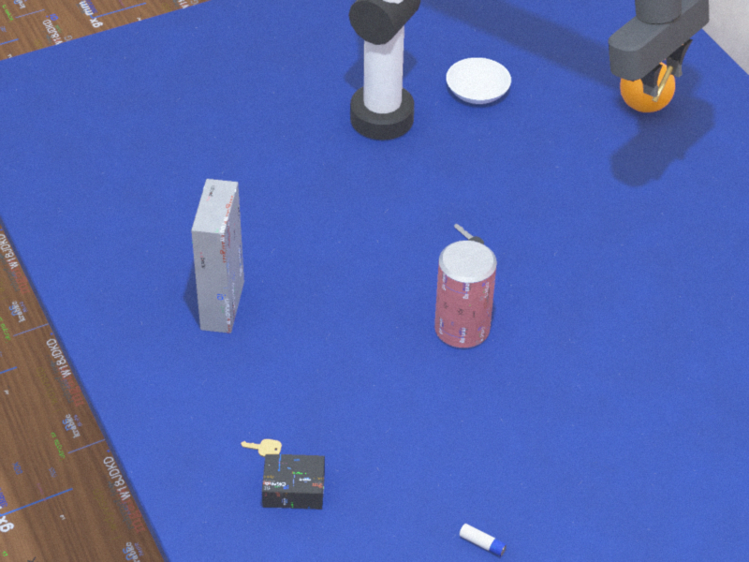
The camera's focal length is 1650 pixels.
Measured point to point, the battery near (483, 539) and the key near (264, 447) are 0.27 m apart.
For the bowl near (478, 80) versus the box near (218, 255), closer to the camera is the box.
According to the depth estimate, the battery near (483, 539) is 1.75 m from the camera.
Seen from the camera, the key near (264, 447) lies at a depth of 1.84 m.
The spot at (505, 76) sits 2.26 m from the camera.
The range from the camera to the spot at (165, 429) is 1.86 m.
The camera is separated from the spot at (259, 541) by 1.76 m.
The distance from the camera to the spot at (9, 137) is 2.19 m.
